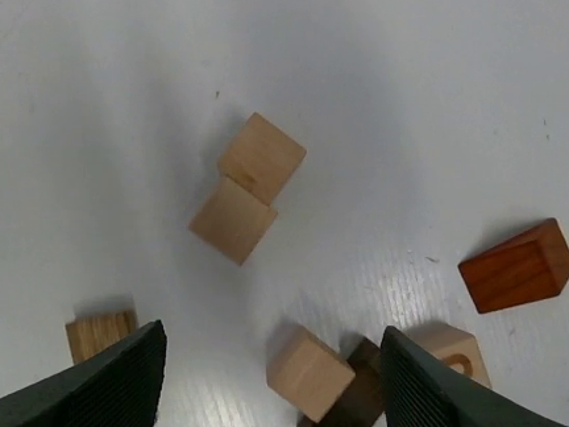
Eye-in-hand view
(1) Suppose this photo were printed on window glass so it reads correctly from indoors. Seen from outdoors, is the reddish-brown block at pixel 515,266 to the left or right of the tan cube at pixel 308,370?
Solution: left
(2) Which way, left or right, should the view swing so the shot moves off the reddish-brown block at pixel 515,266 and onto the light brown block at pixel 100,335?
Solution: left
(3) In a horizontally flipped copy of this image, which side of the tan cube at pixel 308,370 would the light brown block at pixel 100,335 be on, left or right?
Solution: right
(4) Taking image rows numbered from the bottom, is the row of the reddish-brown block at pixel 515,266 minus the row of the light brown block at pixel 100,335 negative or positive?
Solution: positive
